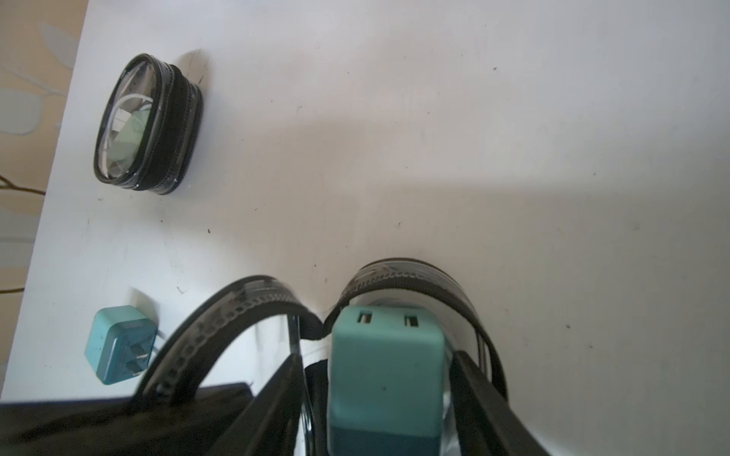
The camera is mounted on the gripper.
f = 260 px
How far left/right must the TCP travel to sit in line with the teal plug at (122, 334)? In cm, please.
left: 18.8
how far do I still have to push forward to be even with the teal plug at (122, 334)
In cm, please.
7.3
